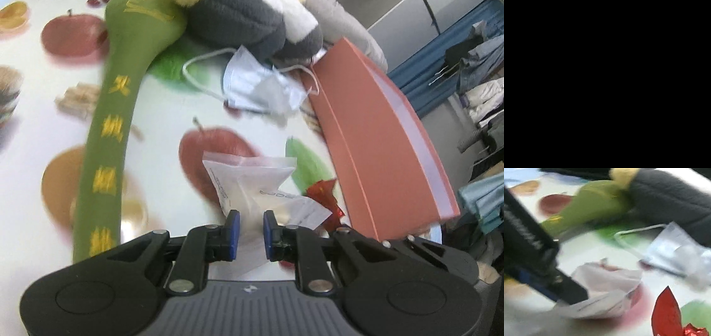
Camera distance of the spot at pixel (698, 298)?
About 27.5 cm.
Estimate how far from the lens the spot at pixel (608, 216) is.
About 37.1 cm.
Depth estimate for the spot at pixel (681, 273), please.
About 30.8 cm.
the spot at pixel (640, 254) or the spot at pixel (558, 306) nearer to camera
The spot at pixel (558, 306).
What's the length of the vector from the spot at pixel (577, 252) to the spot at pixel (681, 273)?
About 14.5 cm.
